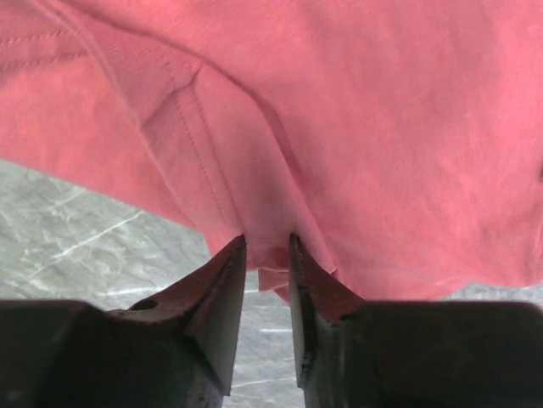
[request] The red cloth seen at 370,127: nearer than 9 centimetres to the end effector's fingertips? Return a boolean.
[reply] True
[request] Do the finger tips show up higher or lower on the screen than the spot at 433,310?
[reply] Higher
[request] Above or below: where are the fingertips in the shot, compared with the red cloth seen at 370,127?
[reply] Below
